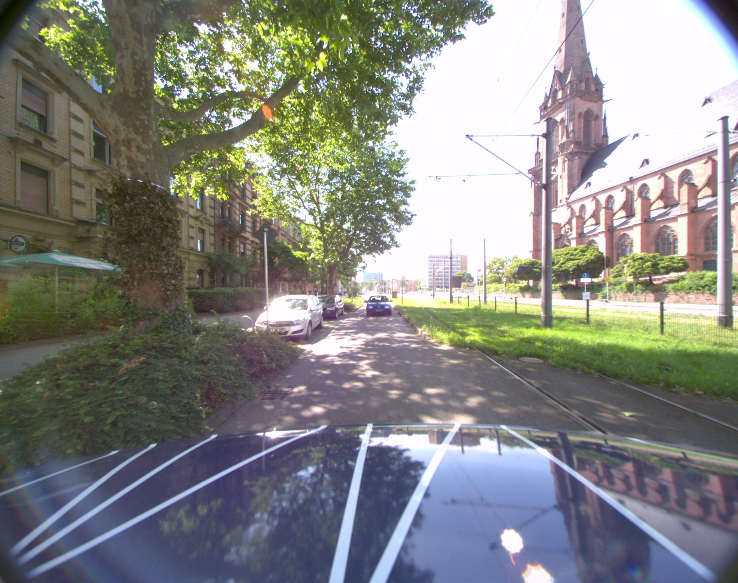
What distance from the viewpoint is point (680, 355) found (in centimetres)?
585

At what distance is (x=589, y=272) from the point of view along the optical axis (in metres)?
35.6

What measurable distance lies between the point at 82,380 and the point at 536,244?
258ft

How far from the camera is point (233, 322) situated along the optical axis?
1393 centimetres

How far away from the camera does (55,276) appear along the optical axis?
10.3 metres

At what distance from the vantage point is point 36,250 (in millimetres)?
12009

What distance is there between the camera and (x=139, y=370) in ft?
10.7

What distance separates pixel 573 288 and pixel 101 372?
4932cm

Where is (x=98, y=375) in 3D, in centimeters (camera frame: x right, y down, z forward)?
(-305, 91, 291)

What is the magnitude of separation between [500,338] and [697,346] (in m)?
4.95

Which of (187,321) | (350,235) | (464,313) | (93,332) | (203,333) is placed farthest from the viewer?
(350,235)

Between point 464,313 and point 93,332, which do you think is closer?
point 93,332

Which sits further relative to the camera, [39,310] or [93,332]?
[93,332]

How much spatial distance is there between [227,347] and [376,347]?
426cm

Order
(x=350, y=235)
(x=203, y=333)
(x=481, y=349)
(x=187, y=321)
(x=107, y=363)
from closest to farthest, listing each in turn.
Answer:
(x=107, y=363)
(x=187, y=321)
(x=203, y=333)
(x=481, y=349)
(x=350, y=235)

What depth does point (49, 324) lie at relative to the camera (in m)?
7.61

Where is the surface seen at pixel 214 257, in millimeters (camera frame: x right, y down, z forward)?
(-14590, -3450, 24316)

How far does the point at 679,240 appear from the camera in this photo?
35521mm

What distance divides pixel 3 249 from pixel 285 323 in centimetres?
1332

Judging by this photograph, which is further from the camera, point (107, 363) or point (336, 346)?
point (336, 346)

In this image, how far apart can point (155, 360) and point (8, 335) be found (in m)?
7.46

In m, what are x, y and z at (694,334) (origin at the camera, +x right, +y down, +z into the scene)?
(10.73, 1.31, 8.58)

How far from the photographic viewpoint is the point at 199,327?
208 inches
